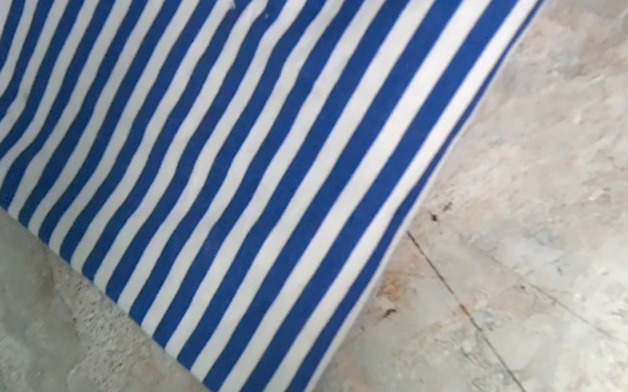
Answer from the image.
Distance of the spot at pixel (568,185) from the lens?
a) 13.8 cm
b) 8.3 cm
c) 38.6 cm
d) 23.1 cm
a
Could you tell me how far apart the spot at pixel (92,233) and the spot at pixel (416,132) really are?
a) 15.2 cm
b) 10.2 cm
b
From the spot at pixel (272,95), how far is the spot at pixel (273,212)?
a) 1.4 cm
b) 3.1 cm
b
What's the camera depth reading for the spot at pixel (514,372)?
a) 4.1 cm
b) 7.7 cm
c) 14.3 cm
d) 2.2 cm
c
